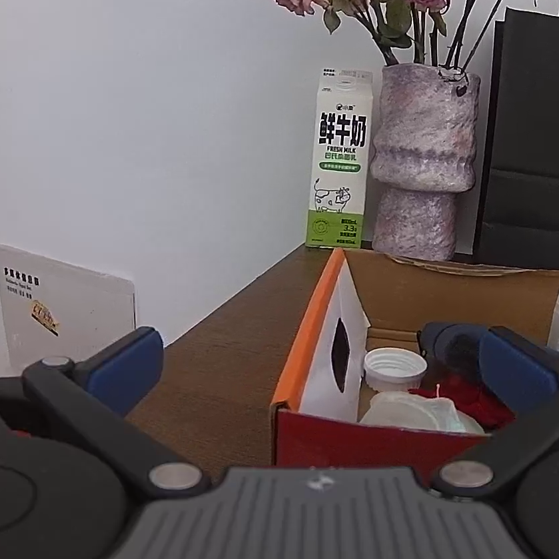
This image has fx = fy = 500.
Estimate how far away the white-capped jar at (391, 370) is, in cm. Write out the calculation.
Physical span ≈ 4.0 cm
Edges: (364, 370), (426, 370)
Span in the image = 426 - 364 = 62 px
Depth = focal length × physical span / span in the image = 500 × 4.0 / 62 = 32.3 cm
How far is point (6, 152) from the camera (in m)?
0.940
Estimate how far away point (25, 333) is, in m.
1.002
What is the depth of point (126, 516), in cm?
4.9
